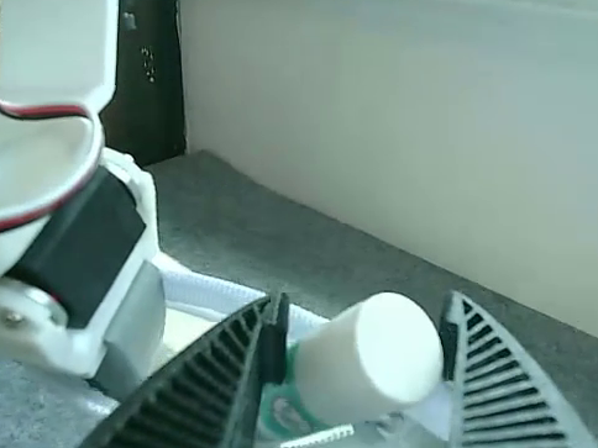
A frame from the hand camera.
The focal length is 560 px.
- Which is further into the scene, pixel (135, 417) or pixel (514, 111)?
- That's pixel (514, 111).
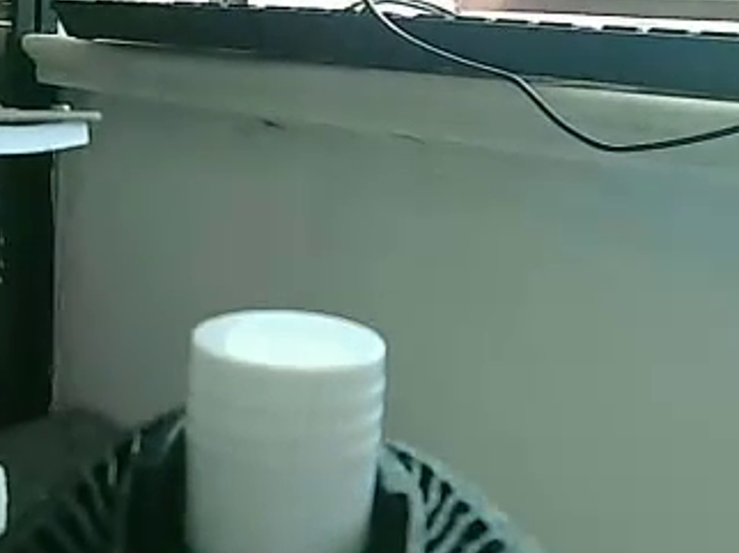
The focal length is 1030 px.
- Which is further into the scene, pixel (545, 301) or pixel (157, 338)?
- That's pixel (157, 338).
